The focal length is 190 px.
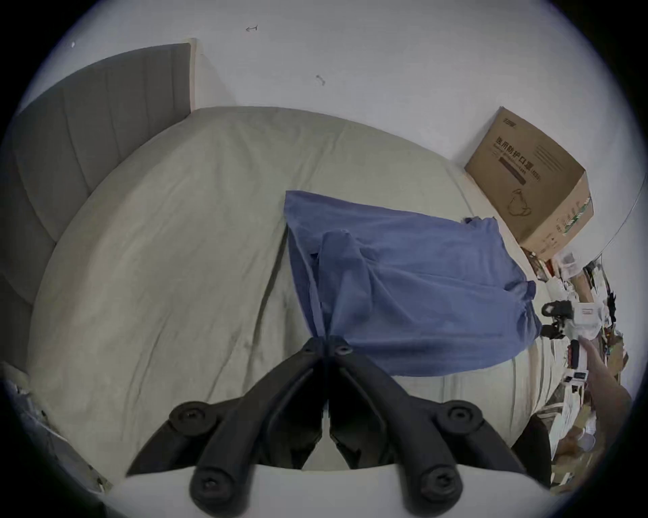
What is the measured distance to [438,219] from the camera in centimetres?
36.9

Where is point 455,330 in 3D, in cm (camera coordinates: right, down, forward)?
(19.3, 10.4, 22.9)

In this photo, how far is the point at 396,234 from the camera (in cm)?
30.6

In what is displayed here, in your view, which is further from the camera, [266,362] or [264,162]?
[264,162]

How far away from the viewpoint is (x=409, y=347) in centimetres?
20.3

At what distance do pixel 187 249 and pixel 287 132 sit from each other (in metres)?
0.463

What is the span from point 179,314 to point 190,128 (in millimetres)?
627

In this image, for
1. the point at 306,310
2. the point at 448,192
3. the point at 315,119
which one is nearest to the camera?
the point at 306,310

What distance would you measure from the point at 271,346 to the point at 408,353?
160 mm

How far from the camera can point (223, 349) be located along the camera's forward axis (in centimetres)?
16.4

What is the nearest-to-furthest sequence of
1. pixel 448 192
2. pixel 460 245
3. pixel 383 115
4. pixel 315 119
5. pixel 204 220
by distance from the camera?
pixel 204 220 < pixel 460 245 < pixel 448 192 < pixel 315 119 < pixel 383 115

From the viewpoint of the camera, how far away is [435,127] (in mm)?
715

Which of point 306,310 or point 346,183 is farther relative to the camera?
point 346,183

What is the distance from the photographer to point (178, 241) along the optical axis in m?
0.216

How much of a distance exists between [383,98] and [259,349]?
39.05 inches

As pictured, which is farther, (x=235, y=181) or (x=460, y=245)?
(x=460, y=245)

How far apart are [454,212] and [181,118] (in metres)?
1.039

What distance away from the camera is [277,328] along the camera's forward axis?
7.55 inches

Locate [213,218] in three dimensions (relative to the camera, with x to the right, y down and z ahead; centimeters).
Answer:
(-16.6, -6.3, 25.1)

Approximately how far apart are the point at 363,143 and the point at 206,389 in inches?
27.80

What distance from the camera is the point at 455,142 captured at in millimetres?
762

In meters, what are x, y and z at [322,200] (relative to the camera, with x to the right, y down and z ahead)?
(-0.003, -0.100, 0.312)

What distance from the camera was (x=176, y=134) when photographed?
0.399 m
